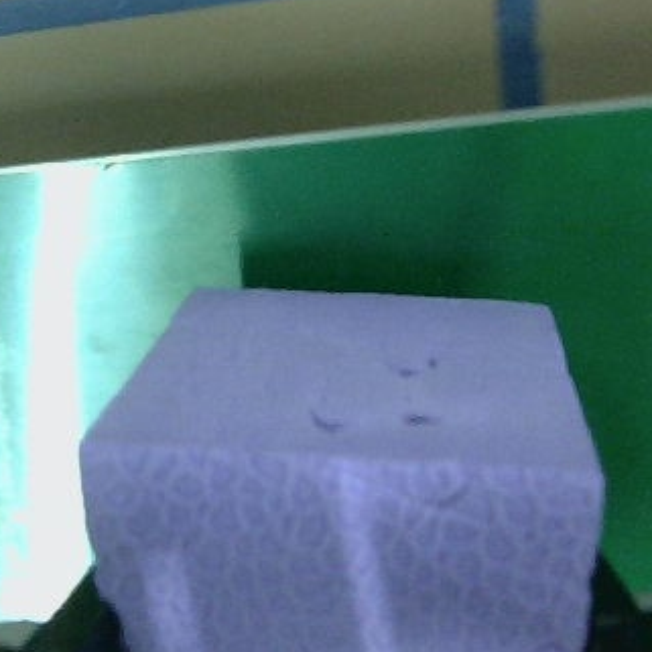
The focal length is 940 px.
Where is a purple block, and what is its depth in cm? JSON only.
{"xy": [346, 488], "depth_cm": 11.4}
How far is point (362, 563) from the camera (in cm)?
11.7
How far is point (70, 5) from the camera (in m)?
0.255
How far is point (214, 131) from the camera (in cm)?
25.3
